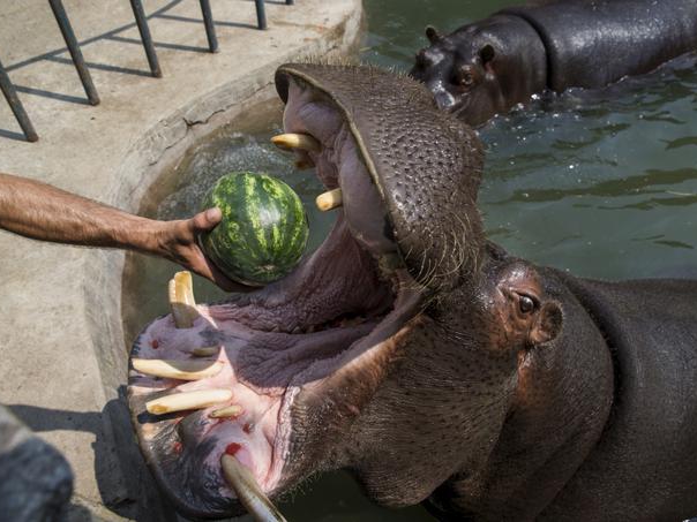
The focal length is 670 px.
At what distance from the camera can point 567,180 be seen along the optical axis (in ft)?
17.1

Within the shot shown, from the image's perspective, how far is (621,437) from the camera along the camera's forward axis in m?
2.37

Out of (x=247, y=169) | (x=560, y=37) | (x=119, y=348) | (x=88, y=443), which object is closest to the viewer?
(x=88, y=443)

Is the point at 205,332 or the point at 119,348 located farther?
the point at 119,348

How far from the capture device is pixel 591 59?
6.14 meters

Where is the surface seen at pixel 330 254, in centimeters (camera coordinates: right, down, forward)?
(-6, -2, 225)

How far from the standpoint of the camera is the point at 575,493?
2.52m

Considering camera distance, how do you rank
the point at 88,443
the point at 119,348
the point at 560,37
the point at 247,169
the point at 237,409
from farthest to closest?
the point at 560,37 > the point at 247,169 > the point at 119,348 > the point at 88,443 > the point at 237,409

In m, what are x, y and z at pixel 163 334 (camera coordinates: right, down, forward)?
(-0.62, 0.25, 2.23)

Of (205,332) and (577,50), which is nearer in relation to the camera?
(205,332)

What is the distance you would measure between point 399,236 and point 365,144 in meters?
0.22

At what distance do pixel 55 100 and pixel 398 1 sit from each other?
430cm

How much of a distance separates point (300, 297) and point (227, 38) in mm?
3888

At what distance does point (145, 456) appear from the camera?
1.98m

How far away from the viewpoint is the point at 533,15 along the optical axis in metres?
6.31

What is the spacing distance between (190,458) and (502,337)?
3.13 ft

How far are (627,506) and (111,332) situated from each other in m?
2.43

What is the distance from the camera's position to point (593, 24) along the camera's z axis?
6.18 metres

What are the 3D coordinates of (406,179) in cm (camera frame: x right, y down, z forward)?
(13, -18, 148)

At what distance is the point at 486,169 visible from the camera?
5.29 meters

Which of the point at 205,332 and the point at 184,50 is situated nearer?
the point at 205,332

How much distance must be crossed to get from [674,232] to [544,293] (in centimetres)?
310

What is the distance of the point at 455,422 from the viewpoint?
2.10m
